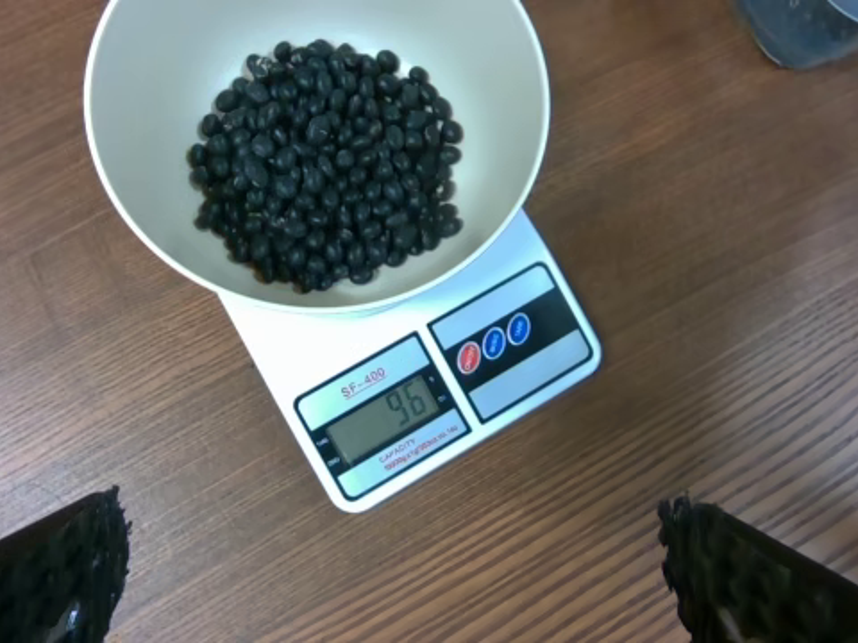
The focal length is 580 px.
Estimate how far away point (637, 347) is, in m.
0.312
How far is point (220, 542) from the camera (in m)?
0.279
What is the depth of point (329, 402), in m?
0.273
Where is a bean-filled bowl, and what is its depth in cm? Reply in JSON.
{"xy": [313, 217], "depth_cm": 25.4}
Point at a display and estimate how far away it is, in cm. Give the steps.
Position in the image: (404, 408)
Endpoints: (337, 446), (430, 392)
Size in the image = √((430 - 337)² + (446 - 392)²) = 108 px
Physical size ≈ 5.1 cm
Distance = focal length · physical size / size in the image = 580 · 5.1 / 108 = 27.4 cm
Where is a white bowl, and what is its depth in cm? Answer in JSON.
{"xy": [170, 47], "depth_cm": 24.0}
